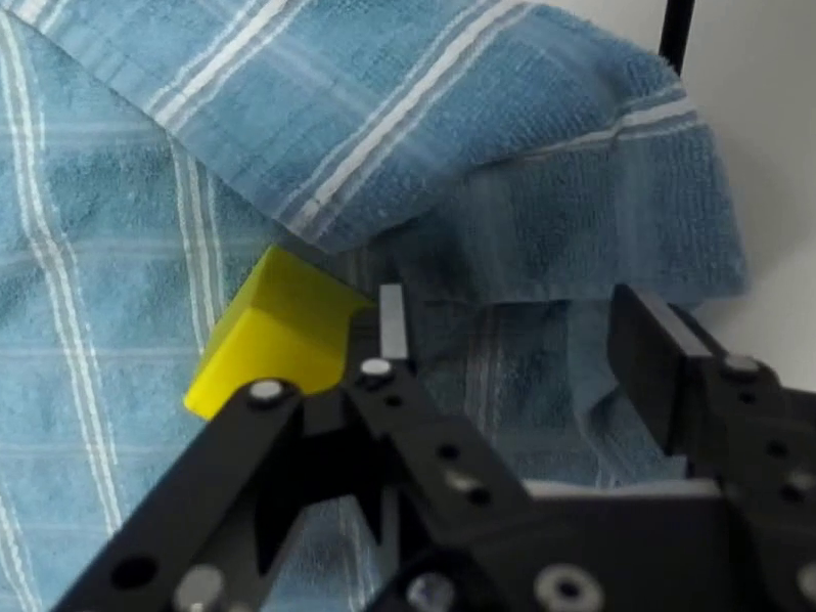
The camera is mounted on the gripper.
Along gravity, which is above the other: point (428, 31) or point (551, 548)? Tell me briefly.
Point (551, 548) is higher.
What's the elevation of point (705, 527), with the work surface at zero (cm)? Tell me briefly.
It's 18.5 cm up.
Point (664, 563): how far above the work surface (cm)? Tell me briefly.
Its height is 19.1 cm.
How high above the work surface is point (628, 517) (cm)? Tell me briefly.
It's 18.3 cm up.
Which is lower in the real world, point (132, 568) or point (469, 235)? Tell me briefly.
Point (469, 235) is lower.
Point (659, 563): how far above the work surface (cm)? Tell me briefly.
It's 19.1 cm up.
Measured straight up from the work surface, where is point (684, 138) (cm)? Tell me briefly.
Its height is 1.6 cm.
